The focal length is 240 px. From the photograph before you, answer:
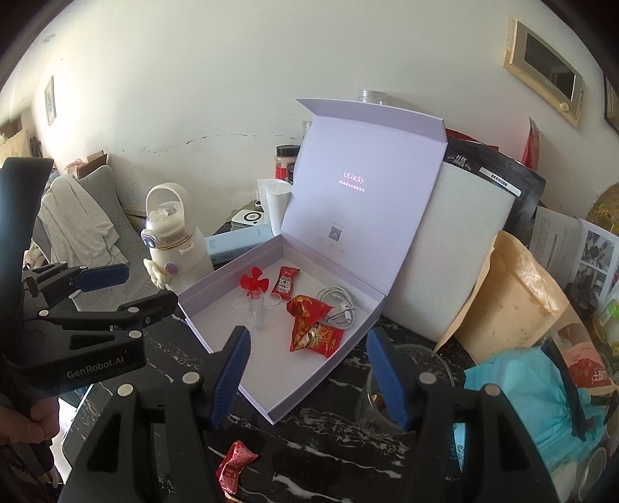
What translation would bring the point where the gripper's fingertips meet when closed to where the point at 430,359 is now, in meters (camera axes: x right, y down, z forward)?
(0.120, 0.055, 0.073)

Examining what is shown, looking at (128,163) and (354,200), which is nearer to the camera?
(354,200)

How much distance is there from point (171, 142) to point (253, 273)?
0.593m

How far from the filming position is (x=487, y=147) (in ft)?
0.810

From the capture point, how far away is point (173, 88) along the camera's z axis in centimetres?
47.1

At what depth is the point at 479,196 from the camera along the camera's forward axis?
0.224 metres

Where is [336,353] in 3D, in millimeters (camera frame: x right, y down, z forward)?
(33, 99, 265)

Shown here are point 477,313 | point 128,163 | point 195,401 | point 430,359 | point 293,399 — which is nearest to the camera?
point 195,401

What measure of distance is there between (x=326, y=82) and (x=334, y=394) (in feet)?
1.863

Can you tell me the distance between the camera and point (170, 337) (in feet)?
1.079

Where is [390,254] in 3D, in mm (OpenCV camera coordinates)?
(111, -19, 308)

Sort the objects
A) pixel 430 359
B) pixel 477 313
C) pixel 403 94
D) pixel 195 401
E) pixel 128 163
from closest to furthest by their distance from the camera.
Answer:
1. pixel 195 401
2. pixel 430 359
3. pixel 477 313
4. pixel 403 94
5. pixel 128 163

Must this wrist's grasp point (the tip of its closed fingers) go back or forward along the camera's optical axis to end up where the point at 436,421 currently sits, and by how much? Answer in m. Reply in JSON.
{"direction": "back", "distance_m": 0.077}

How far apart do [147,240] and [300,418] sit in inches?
12.48

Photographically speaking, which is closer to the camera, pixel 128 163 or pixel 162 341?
pixel 162 341

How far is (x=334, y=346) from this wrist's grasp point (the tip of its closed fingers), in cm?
20.2

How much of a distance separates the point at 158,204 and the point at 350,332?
1.190ft

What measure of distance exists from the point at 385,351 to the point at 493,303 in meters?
0.249

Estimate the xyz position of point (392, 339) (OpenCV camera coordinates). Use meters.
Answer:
(0.128, 0.108, 0.335)

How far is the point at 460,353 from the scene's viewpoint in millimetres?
306

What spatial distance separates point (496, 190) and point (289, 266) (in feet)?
1.200

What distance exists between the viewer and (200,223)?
0.792 meters

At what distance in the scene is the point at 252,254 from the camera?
0.404 m

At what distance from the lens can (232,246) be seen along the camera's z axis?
0.454 m

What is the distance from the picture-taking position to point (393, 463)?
200 mm

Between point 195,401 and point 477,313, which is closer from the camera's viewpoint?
point 195,401

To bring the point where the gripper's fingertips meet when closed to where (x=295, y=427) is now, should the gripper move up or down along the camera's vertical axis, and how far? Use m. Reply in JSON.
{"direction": "down", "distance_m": 0.157}
